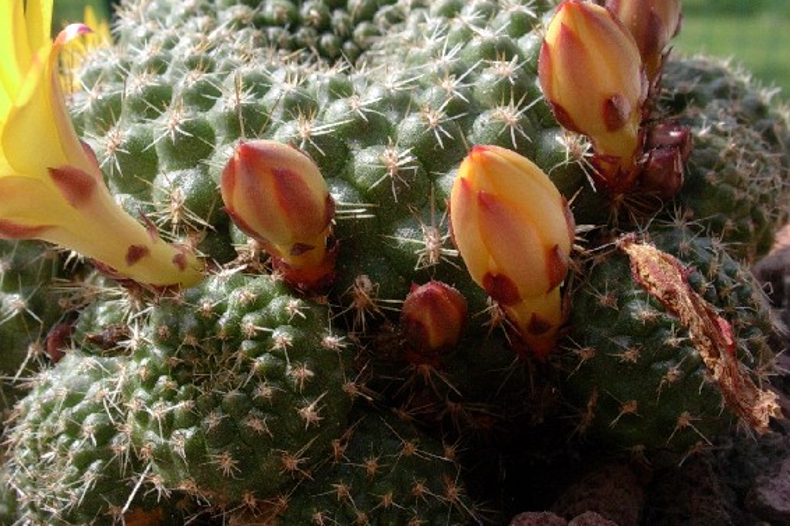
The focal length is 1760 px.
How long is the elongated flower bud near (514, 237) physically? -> 22 millimeters
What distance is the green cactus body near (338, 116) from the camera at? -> 197 millimeters
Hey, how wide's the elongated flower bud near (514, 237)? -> 12 millimeters
